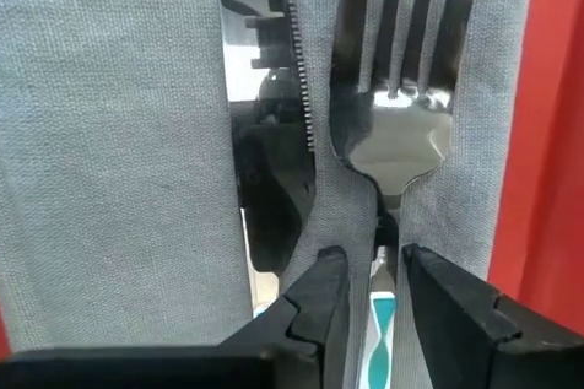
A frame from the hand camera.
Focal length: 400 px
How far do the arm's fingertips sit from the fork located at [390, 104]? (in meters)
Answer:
Approximately 0.042 m.
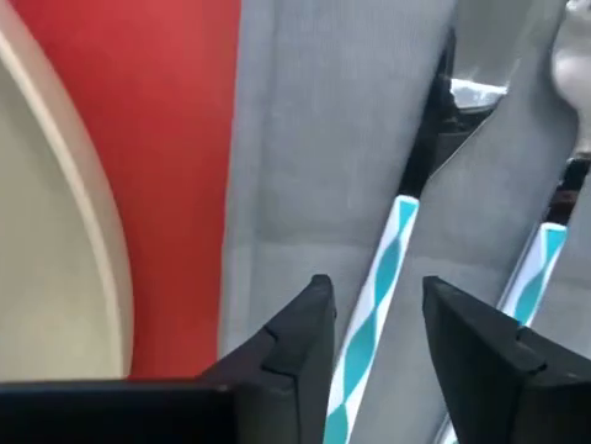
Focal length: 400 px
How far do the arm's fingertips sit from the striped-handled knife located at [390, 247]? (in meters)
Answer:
Approximately 0.013 m.
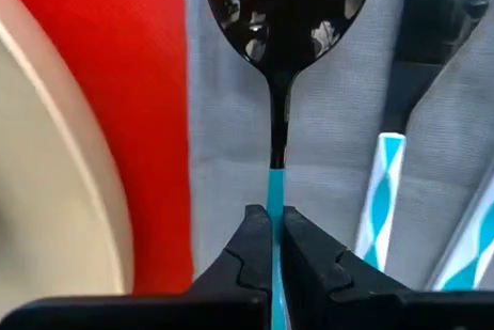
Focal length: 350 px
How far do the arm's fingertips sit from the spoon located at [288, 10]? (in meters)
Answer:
Approximately 0.061 m.
